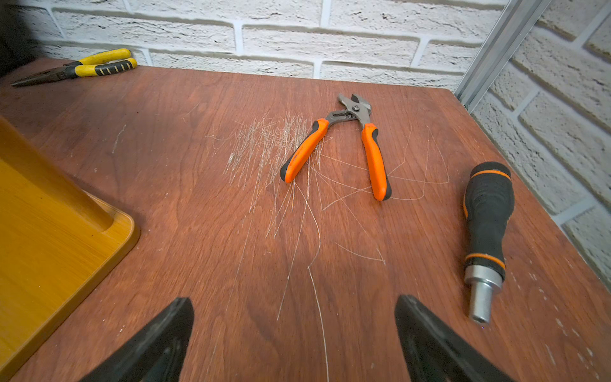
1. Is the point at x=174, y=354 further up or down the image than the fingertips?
down
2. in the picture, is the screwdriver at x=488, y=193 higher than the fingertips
yes
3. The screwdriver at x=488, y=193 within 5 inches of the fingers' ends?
no
